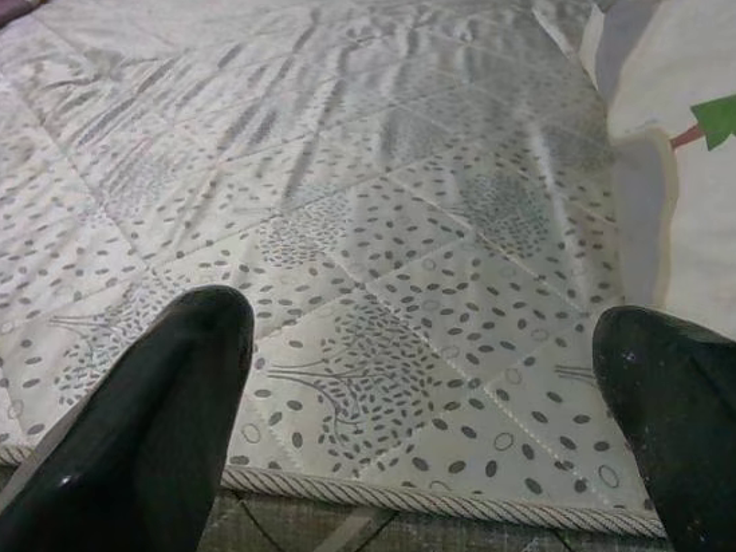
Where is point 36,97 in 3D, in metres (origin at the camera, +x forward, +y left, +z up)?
(0.626, 0.368, 0.199)

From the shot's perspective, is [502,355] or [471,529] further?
[502,355]

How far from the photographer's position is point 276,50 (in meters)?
0.710

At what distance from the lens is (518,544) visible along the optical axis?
246mm

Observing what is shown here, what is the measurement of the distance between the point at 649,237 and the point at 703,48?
0.442 ft

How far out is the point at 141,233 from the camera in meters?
0.418

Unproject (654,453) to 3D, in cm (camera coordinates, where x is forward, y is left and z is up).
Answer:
(8.1, -4.4, -2.7)

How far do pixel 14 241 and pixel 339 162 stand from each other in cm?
25.9

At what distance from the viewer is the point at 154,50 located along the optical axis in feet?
2.380

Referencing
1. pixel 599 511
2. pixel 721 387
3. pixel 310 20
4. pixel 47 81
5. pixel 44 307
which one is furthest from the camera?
pixel 310 20

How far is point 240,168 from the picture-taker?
0.485 metres

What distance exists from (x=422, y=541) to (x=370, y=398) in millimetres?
76

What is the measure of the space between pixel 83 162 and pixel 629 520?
0.506 meters

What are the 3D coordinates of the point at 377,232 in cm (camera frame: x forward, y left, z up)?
(40.7, -0.7, 3.2)

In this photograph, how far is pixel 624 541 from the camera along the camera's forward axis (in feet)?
0.783

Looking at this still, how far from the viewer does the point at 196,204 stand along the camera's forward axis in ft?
1.460

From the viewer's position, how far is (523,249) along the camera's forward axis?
390 millimetres

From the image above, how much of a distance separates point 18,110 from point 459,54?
50.4cm

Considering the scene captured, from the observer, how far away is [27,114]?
0.592 m

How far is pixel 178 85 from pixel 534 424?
551mm

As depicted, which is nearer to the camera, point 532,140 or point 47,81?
point 532,140

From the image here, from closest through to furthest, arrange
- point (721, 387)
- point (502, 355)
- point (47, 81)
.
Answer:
point (721, 387) < point (502, 355) < point (47, 81)

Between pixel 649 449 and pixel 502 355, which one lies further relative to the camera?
pixel 502 355
